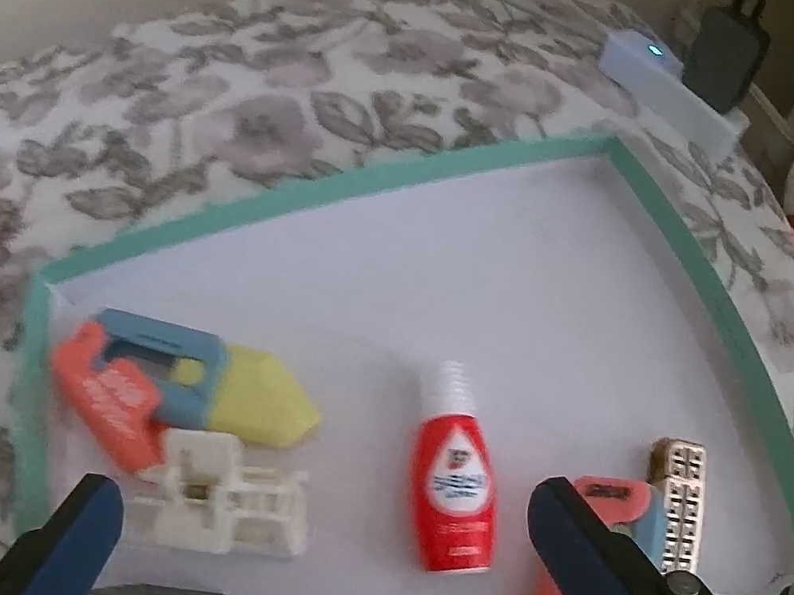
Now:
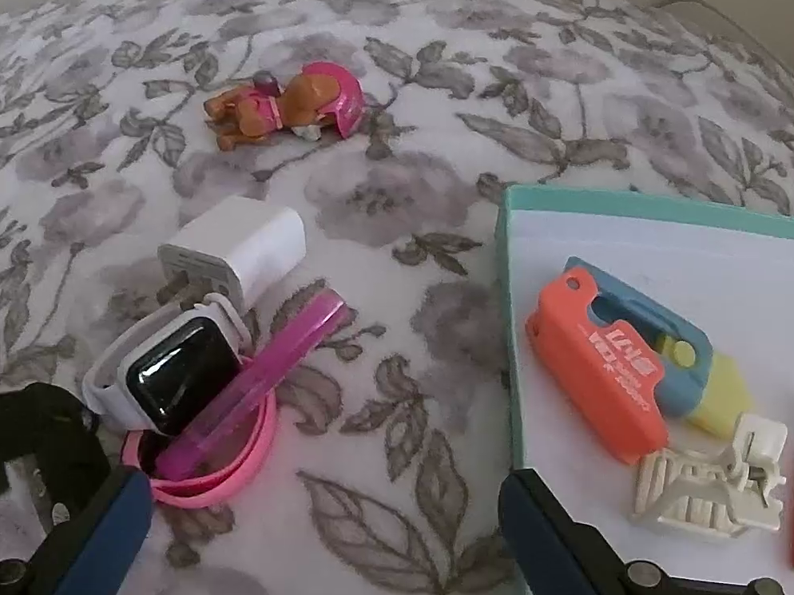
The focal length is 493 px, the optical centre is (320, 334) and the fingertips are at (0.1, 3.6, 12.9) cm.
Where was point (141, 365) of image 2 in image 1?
out of view
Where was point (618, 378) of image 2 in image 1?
[107, 415]
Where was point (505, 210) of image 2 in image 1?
[44, 288]
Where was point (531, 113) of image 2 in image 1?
[128, 166]
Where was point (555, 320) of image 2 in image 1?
[63, 377]
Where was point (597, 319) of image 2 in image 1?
[102, 364]
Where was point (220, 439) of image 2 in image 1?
out of view
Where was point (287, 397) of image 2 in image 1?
out of view
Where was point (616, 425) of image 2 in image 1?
[114, 454]
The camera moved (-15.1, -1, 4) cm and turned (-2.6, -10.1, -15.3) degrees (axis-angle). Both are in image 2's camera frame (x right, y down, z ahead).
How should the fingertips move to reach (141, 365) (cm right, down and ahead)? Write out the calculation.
Match in image 1: out of view, so can't triangulate
Estimated depth ≈ 14.8 cm
Right of the camera ≈ -5.6 cm
Down from the camera ≈ 1.0 cm
Offset = (right, down, depth) − fingertips = (-5.6, 1.0, 14.8) − (0.1, 3.6, 12.9) = (-5.7, -2.6, 1.9) cm
If I closed now, would that point be between the fingertips? no
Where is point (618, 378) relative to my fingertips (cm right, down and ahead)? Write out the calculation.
Match in image 1: (107, 415)
Lens distortion: too large to triangulate
Estimated depth ≈ 14.1 cm
Right of the camera ≈ 9.8 cm
Down from the camera ≈ 1.4 cm
Offset = (right, down, depth) − fingertips = (9.8, 1.4, 14.1) − (0.1, 3.6, 12.9) = (9.7, -2.2, 1.2) cm
If I closed now, would that point be between the fingertips? no
